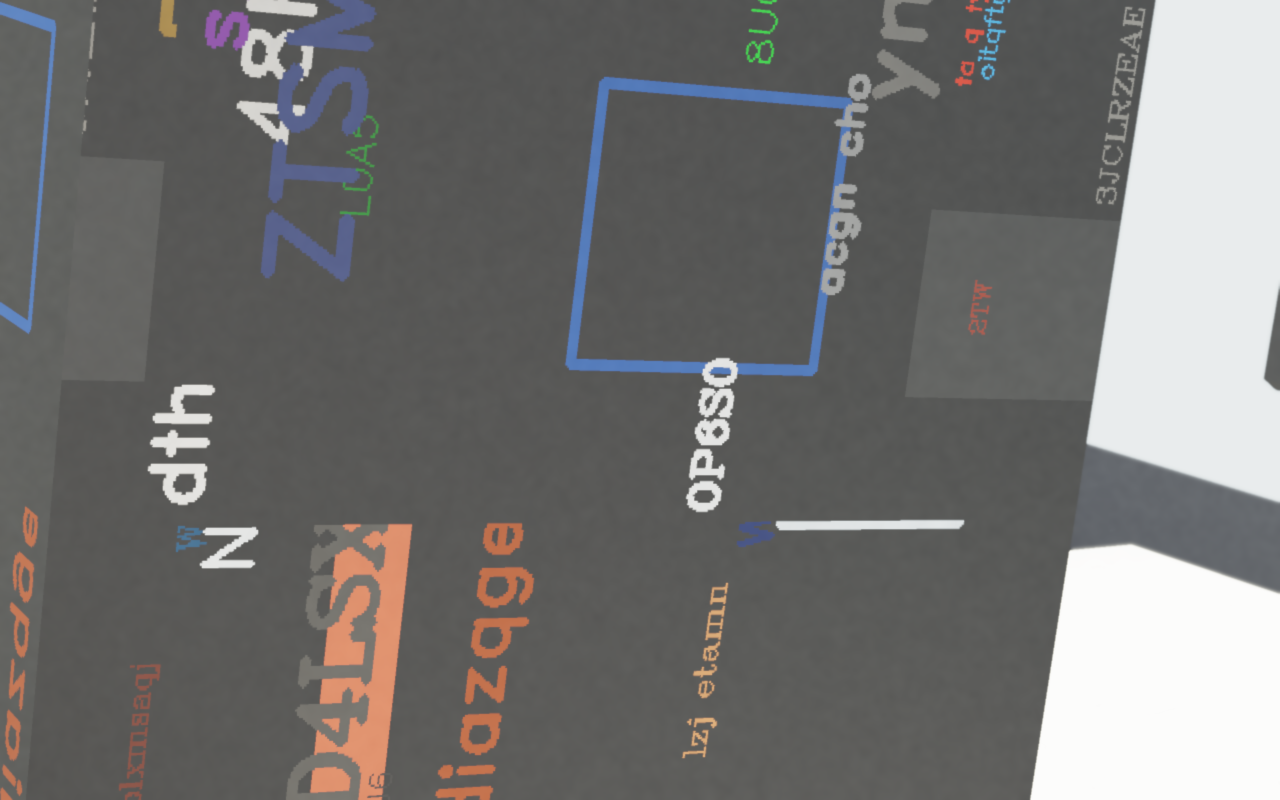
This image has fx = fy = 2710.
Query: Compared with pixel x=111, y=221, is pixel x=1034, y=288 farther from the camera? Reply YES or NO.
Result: YES.
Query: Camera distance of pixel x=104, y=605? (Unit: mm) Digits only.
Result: 347
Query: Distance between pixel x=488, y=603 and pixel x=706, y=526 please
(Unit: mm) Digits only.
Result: 35
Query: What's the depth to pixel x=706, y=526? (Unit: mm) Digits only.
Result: 389
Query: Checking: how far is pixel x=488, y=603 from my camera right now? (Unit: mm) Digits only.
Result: 374
